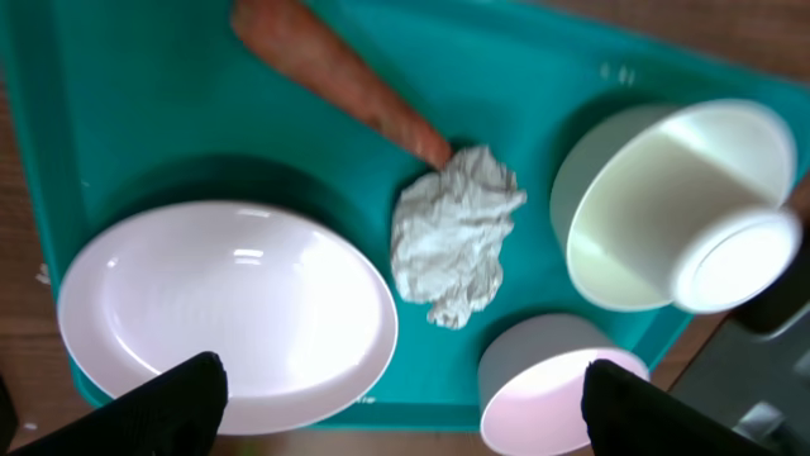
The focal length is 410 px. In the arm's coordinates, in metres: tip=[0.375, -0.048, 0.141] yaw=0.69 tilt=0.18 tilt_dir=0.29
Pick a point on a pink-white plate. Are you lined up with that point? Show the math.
Pink-white plate: pixel (223, 278)
Where the gripper would land: (361, 158)
Gap right in the picture: about -0.084 m
Gap up in the picture: about -0.069 m
Picture right, in the arm's axes = (cos(yaw), sin(yaw)) = (cos(0.69), sin(0.69)) = (0.771, 0.637)
Picture up, in the arm's axes = (-sin(yaw), cos(yaw)) = (-0.637, 0.771)
Move = gap right * picture right + gap up * picture up = -0.084 * (0.771, 0.637) + (-0.069) * (-0.637, 0.771) = (-0.021, -0.107) m
New position = tip + move = (0.375, -0.048) + (-0.021, -0.107) = (0.354, -0.155) m
Distance to move = sqrt((-0.021)^2 + (-0.107)^2) = 0.109 m
Lined up (within 0.02 m)? 0.109 >= 0.02, so no
